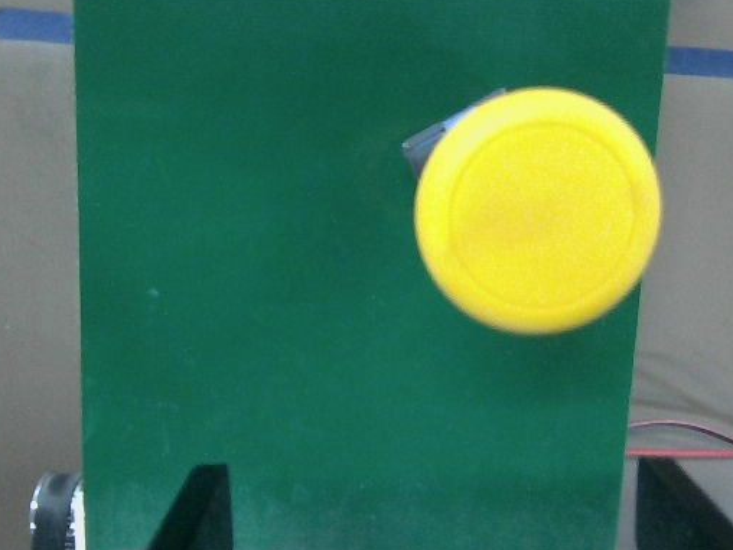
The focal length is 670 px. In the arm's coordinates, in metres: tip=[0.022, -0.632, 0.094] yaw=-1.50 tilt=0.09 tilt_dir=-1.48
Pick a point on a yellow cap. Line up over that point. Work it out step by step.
Yellow cap: at (538, 201)
Going straight down, the gripper lands at: (415, 435)
Gap right in the image ≈ 0.020 m
Gap up in the image ≈ 0.067 m
Image right, in the arm's axes = (cos(yaw), sin(yaw)) = (cos(-1.50), sin(-1.50)) = (0.071, -0.997)
Image up, in the arm's axes = (-sin(yaw), cos(yaw)) = (0.997, 0.071)
Move = gap right · image right + gap up · image up = 0.020 · (0.071, -0.997) + 0.067 · (0.997, 0.071) = (0.068, -0.015) m
New position = tip + move = (0.022, -0.632) + (0.068, -0.015) = (0.090, -0.647) m
Distance to move = √(0.068² + (-0.015)²) = 0.070 m
Lined up to begin with (within 0.02 m)? 0.070 ≥ 0.02, so no
